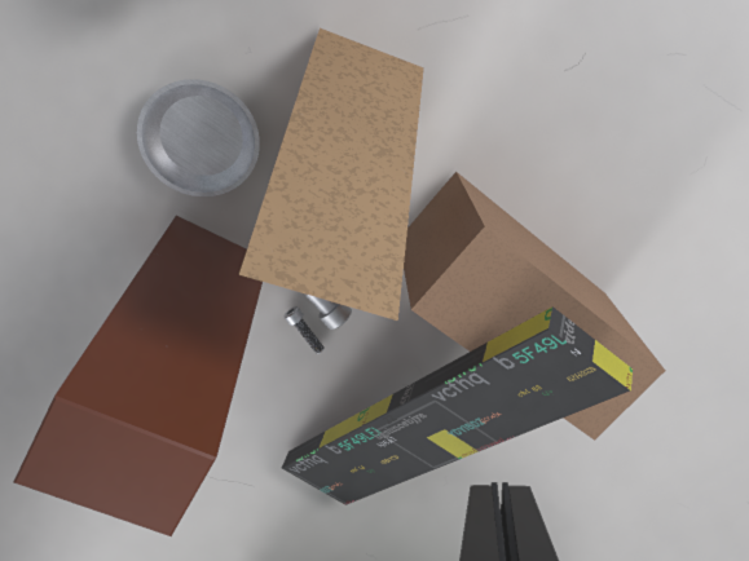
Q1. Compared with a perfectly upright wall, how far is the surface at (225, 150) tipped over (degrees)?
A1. 90 degrees

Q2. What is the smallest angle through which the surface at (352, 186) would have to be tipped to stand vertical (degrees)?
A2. 23 degrees

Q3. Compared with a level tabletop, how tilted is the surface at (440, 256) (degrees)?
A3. 90 degrees

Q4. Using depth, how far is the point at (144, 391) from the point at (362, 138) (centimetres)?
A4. 13 centimetres

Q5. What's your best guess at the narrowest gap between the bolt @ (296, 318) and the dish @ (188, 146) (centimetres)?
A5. 7 centimetres

